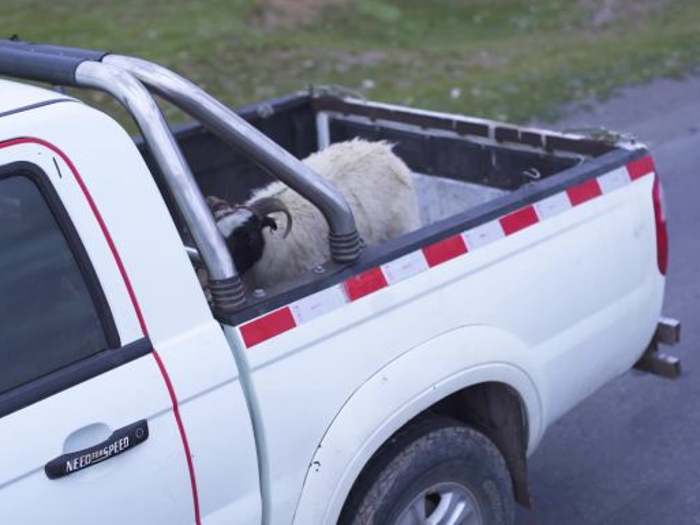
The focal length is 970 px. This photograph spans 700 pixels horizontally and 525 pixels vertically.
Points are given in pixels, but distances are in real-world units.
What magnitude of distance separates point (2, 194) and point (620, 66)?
399 inches

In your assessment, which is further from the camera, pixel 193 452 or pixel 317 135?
pixel 317 135

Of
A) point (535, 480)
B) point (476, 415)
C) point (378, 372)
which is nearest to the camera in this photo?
point (378, 372)

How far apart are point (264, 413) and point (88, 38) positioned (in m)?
11.5

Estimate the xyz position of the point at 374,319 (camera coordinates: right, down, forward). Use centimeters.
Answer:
(7, 17, 289)

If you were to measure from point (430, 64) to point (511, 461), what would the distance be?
9177 mm

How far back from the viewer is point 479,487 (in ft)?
10.9

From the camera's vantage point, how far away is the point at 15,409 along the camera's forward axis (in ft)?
7.48

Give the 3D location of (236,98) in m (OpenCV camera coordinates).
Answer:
(-1.29, -1.87, 11.01)

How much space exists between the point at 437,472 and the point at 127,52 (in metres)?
10.3

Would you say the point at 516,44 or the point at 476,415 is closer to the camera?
the point at 476,415

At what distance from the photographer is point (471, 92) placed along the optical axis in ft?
34.9

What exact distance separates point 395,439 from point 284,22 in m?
12.2

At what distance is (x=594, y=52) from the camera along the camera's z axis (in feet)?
40.3

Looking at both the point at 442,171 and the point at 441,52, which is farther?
the point at 441,52

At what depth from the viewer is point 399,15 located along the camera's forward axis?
49.5 feet

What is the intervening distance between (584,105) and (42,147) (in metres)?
8.39

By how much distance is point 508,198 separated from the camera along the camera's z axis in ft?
10.9

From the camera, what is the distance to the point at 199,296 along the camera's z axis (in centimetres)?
259

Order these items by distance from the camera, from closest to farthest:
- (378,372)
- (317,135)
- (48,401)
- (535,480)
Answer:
(48,401) → (378,372) → (535,480) → (317,135)

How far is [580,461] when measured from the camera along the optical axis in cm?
457

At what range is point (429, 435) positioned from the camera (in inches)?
123

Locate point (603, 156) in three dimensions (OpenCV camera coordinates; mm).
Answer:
(977, -410, 3747)
